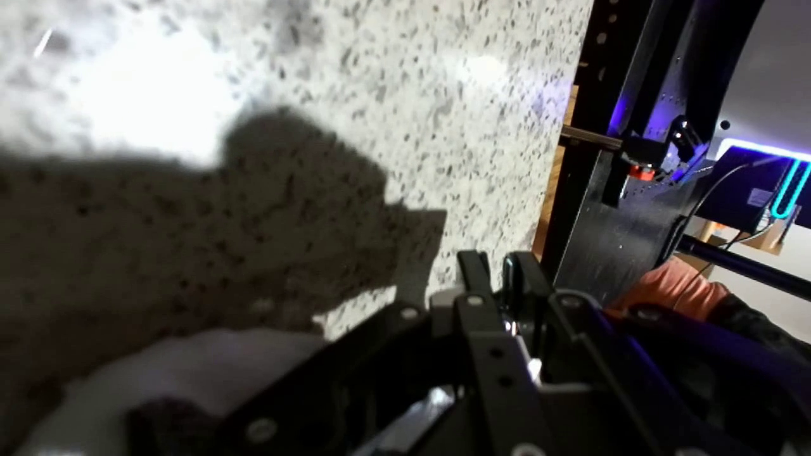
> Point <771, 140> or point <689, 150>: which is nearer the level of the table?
point <689, 150>
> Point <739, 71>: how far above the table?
around 3.5 cm
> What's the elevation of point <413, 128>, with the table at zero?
around 0.0 cm
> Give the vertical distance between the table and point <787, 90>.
around 7.0 cm
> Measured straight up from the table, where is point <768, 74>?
around 5.4 cm
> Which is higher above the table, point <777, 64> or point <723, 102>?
point <777, 64>
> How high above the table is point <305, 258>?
around 0.0 cm
